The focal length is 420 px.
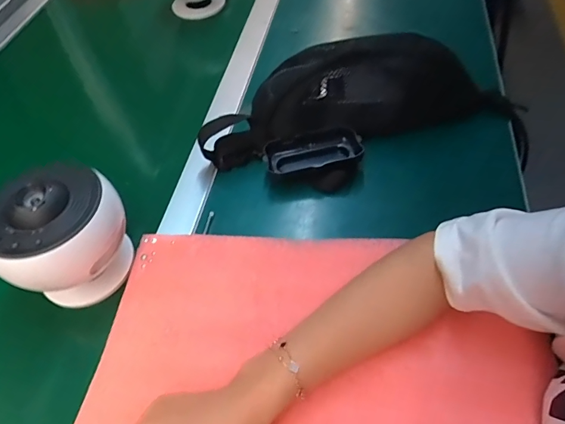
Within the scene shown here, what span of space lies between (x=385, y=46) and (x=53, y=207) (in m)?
0.374

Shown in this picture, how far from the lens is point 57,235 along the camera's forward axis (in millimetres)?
345

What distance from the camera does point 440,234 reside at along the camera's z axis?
0.342 metres

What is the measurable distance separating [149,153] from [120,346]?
1.010 metres

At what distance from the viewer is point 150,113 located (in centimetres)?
117.4

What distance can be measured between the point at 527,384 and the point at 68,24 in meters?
1.111

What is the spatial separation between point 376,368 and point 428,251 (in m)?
0.105

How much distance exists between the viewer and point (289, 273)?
41.1cm

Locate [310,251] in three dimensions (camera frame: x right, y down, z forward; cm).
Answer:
(2.8, 3.9, 42.3)

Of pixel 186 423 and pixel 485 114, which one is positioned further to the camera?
pixel 485 114

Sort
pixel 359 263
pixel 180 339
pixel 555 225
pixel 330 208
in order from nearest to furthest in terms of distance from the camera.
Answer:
pixel 555 225 → pixel 180 339 → pixel 359 263 → pixel 330 208

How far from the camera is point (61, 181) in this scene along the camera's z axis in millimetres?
374

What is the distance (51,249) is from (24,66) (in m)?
1.125

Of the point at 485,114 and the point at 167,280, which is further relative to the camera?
the point at 485,114

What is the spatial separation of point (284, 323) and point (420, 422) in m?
0.133

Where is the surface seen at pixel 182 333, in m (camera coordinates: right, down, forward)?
(-0.089, 0.108, 0.377)

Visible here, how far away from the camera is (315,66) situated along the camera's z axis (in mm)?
506

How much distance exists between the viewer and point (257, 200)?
0.483 meters

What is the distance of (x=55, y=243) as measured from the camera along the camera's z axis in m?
0.342

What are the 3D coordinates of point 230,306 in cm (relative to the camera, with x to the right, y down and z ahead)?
(-4.8, 8.8, 39.2)

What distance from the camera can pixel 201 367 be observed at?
36.0cm

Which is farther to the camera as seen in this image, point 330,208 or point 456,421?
point 330,208

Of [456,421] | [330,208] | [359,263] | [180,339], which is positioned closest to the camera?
[456,421]
